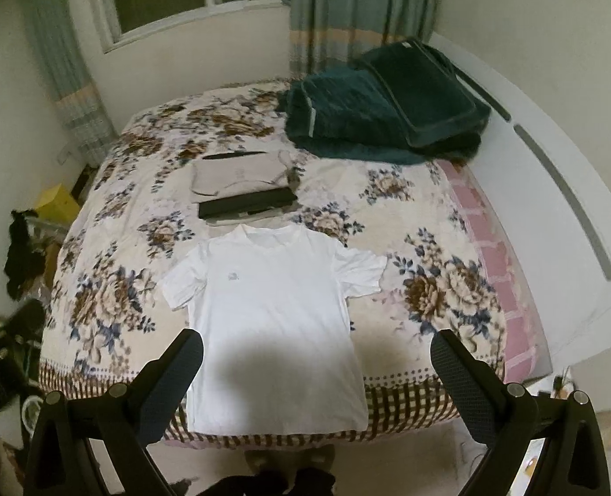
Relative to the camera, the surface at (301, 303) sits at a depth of 29 inches.
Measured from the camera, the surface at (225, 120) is 46 inches away.
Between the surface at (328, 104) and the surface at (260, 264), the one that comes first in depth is the surface at (260, 264).
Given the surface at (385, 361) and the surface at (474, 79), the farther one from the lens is the surface at (474, 79).
